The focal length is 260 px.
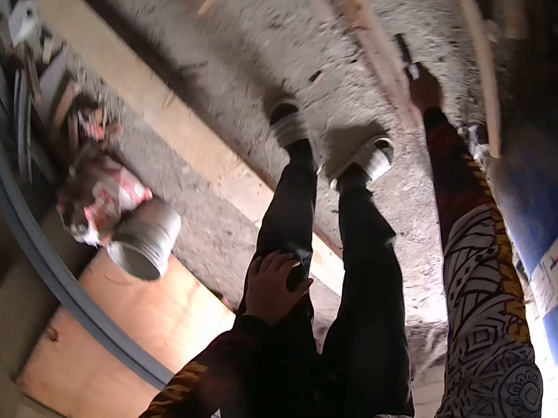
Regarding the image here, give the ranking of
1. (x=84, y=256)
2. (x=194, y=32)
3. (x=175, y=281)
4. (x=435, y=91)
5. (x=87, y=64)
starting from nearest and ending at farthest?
(x=435, y=91)
(x=194, y=32)
(x=87, y=64)
(x=84, y=256)
(x=175, y=281)

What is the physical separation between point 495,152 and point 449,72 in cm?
32.7

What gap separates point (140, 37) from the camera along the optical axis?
2.160 ft

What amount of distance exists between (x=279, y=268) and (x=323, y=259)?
664 mm

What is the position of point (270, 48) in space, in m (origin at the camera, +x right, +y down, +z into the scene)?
(-0.028, -0.479, 0.673)

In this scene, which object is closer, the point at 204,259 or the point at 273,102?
the point at 273,102

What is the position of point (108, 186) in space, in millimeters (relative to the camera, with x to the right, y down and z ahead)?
(-747, -90, 959)

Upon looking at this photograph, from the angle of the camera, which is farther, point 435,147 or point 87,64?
point 87,64

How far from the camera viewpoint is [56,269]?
77.9 cm

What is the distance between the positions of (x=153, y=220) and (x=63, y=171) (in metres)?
0.540

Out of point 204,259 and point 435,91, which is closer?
point 435,91

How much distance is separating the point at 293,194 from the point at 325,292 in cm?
106.3

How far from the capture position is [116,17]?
1.982ft

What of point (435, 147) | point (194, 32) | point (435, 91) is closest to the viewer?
point (435, 147)

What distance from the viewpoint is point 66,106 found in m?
0.827

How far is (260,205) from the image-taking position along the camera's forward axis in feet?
3.219

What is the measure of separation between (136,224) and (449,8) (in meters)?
1.501

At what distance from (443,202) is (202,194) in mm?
1002

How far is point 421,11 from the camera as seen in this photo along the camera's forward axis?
0.491 metres

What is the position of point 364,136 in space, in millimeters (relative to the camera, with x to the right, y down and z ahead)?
(287, -241, 811)

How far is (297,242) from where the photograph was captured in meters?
0.633

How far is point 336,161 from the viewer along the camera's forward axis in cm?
90.3

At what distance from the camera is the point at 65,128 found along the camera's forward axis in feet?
2.869
